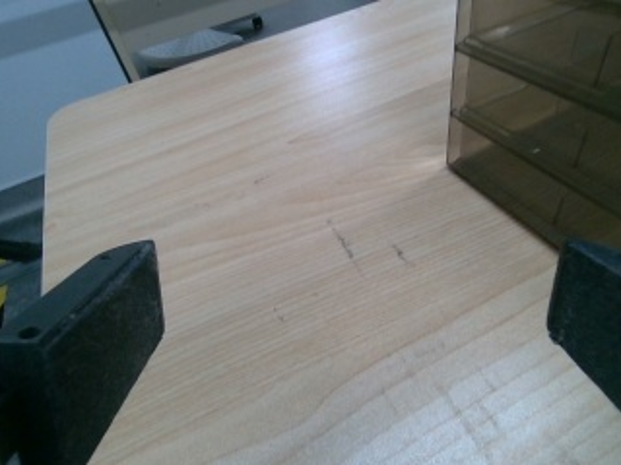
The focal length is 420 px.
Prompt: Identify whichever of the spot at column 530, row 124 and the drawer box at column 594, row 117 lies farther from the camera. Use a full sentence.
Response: Measured from the camera, the farther of the spot at column 530, row 124 and the drawer box at column 594, row 117 is the spot at column 530, row 124.

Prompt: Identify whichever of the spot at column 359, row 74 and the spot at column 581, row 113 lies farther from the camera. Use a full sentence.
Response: Measured from the camera, the farther of the spot at column 359, row 74 and the spot at column 581, row 113 is the spot at column 359, row 74.

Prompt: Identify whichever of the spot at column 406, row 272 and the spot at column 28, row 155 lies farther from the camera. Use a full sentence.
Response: Measured from the camera, the farther of the spot at column 406, row 272 and the spot at column 28, row 155 is the spot at column 28, row 155.

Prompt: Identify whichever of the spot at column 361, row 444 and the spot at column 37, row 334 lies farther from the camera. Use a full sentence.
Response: Measured from the camera, the farther of the spot at column 361, row 444 and the spot at column 37, row 334 is the spot at column 361, row 444.

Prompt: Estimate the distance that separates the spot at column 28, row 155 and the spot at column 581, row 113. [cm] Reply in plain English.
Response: Straight-line distance, the spot at column 28, row 155 to the spot at column 581, row 113: 142 cm.

